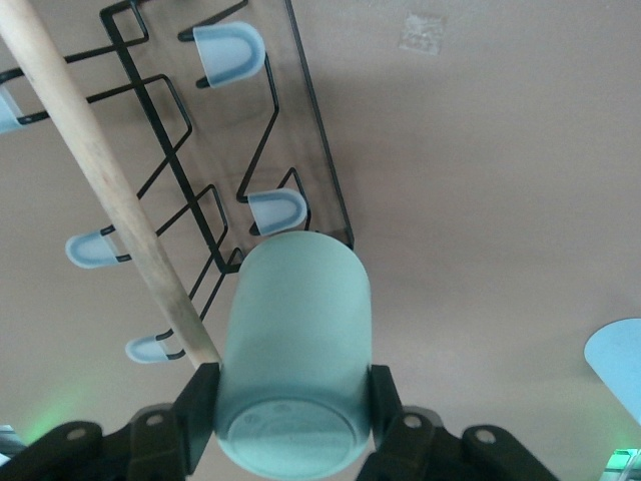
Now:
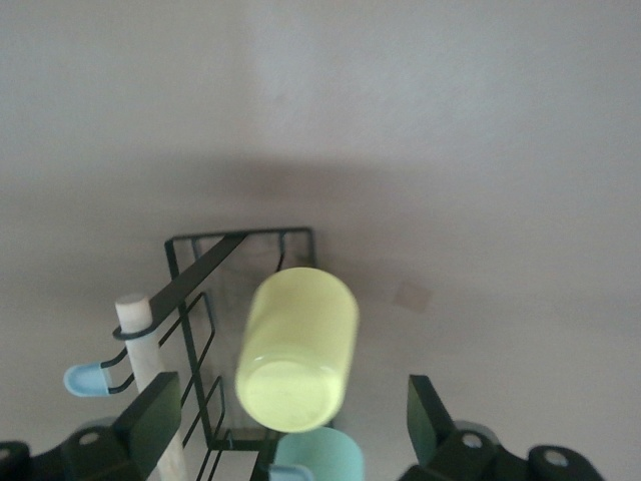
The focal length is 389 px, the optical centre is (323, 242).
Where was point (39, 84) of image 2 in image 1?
out of view
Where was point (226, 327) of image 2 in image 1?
[205, 122]
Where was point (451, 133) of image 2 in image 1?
out of view
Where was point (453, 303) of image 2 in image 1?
[476, 29]
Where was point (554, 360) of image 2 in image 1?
[615, 89]
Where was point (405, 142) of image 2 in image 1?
out of view
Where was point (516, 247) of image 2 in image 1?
out of view
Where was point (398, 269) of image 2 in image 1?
out of view
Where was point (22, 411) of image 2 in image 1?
[30, 264]
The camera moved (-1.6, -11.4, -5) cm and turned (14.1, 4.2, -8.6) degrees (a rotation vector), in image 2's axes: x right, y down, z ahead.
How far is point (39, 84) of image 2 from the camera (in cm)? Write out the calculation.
In image 1: out of view, so can't triangulate
Estimated depth ≈ 32.0 cm
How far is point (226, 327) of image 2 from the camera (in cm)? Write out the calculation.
In image 1: (205, 122)
Lens distortion: small
With the camera's turn undone = (205, 122) rotated by (-14.1, -4.2, 8.6) degrees = (192, 202)
Parallax in y = 202 - 327 = -125 px
Pixels from centre = 202 - 242 = -40 px
Depth = (focal length × move down - pixels from centre × move ahead) / parallax = (389 × (-11.4) - (-40) × (-5)) / (-125) = (-4434.6 - 200) / (-125) = -4634.6 / (-125) = 37.1 cm
